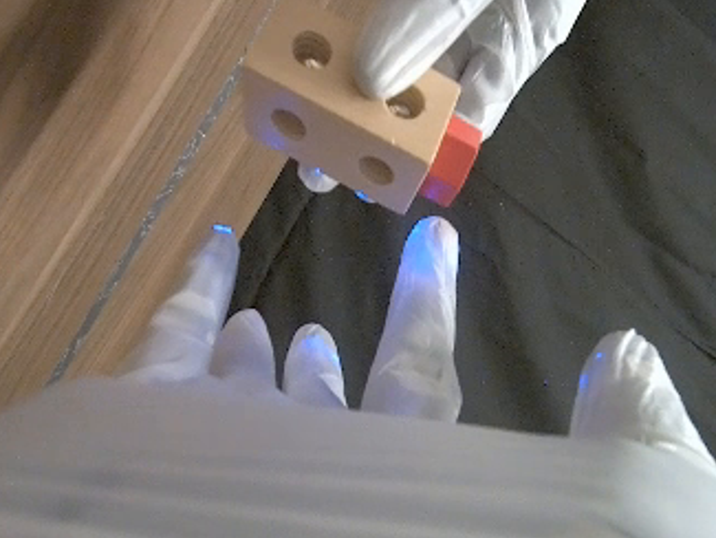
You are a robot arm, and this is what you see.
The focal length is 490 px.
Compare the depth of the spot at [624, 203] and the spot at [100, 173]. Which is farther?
the spot at [624, 203]
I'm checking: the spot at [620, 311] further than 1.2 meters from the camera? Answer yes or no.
no
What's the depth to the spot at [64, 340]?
0.385 meters
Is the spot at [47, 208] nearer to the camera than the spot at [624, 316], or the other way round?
the spot at [47, 208]
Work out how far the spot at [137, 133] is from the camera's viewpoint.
0.350 meters
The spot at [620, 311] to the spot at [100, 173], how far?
0.688 meters
